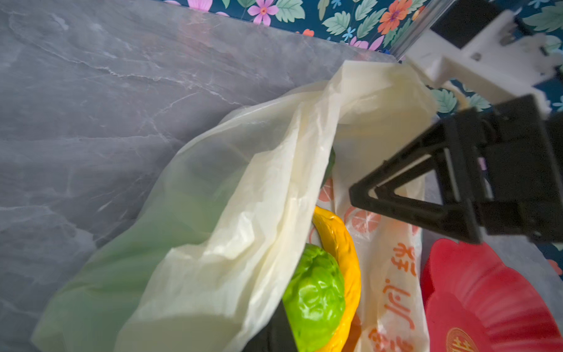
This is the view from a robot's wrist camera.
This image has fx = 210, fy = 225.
1. Along the viewing direction, how far away is point column 386, row 269? Roughly is fine.
212 millimetres.
2. Along the viewing direction, how far away is point column 375, row 228? Roughly is fine.
240 millimetres.
3. Along the viewing direction, how far away is point column 63, row 19? Roughly is fine.
222 millimetres.
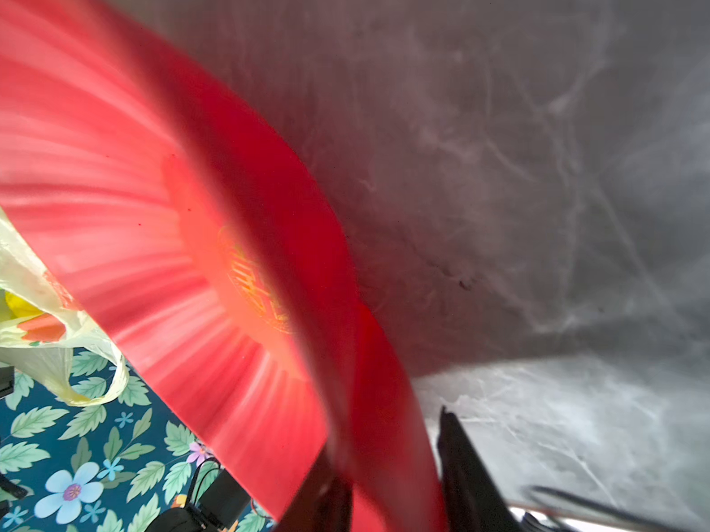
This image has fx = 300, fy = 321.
4. Along the viewing direction, how far away is point column 639, row 499? Roughly is fine.
91 millimetres.
5. Along the viewing direction, how far away is point column 442, row 231? Roughly is fine.
84 millimetres.
6. Along the viewing direction, how far away is point column 278, row 41? Roughly is fine.
84 millimetres.
